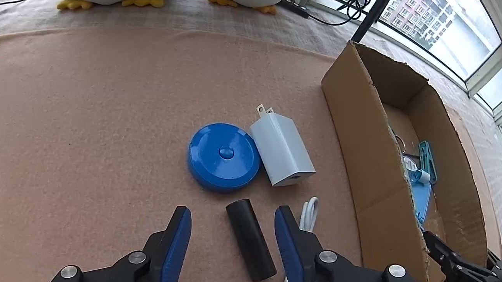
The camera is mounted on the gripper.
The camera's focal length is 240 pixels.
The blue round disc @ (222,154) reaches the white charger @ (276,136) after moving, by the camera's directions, 3.5 cm right, 1.1 cm up and 0.3 cm back.
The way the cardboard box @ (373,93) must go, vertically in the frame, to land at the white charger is down.
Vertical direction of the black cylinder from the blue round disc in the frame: down
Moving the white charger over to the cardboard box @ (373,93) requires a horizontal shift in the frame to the right.
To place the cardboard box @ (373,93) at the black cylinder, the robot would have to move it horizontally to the left in the image.
